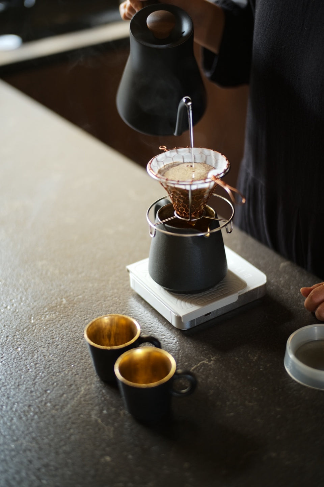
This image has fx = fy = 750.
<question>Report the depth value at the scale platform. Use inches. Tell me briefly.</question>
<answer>Maybe 38.6 inches.</answer>
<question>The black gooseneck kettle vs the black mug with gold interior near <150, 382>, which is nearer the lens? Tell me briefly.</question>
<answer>Closer: the black mug with gold interior</answer>
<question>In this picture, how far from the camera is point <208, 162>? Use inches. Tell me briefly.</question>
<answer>Somewhere near 38.2 inches.</answer>
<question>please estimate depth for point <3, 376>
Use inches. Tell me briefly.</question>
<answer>Approximately 36.8 inches.</answer>
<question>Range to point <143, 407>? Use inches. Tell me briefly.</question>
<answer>Approximately 33.5 inches.</answer>
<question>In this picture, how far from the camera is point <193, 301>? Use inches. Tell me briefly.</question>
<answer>Estimated at 38.7 inches.</answer>
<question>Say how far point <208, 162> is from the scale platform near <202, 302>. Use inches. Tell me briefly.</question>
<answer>Around 7.1 inches, point to point.</answer>
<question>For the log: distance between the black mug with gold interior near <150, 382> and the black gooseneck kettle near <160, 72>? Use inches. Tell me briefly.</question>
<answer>Straight line: 16.8 inches.</answer>
